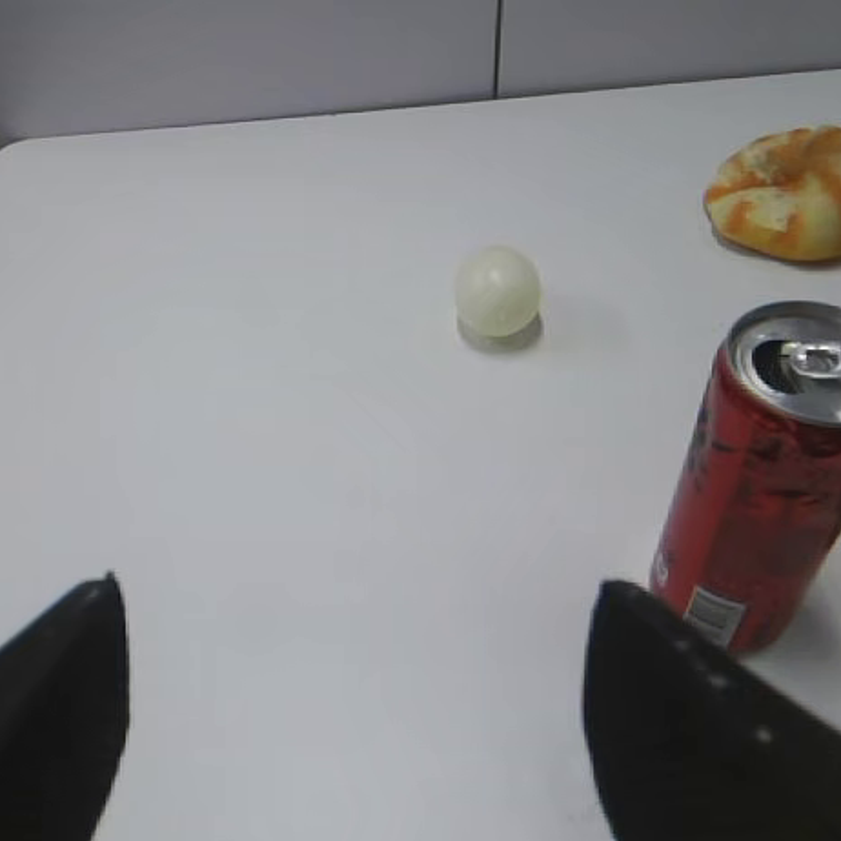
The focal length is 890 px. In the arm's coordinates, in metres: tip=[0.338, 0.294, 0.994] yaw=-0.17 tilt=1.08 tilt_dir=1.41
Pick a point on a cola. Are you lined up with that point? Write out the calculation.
Cola: at (774, 479)
Where the gripper would land, going straight down: below the image
Offset right in the image ~ 0.133 m
Offset up in the image ~ 0.119 m
Image right, in the arm's axes = (cos(yaw), sin(yaw)) = (cos(-0.17), sin(-0.17)) = (0.986, -0.169)
Image up, in the arm's axes = (-sin(yaw), cos(yaw)) = (0.169, 0.986)
Move = offset right * image right + offset up * image up = 0.133 * (0.986, -0.169) + 0.119 * (0.169, 0.986) = (0.151, 0.095) m
Goal = tip + move = (0.338, 0.294) + (0.151, 0.095) = (0.489, 0.389) m
Length of the move = sqrt(0.151**2 + 0.095**2) = 0.178 m
Lined up (within 0.02 m)? 0.178 >= 0.02, so no
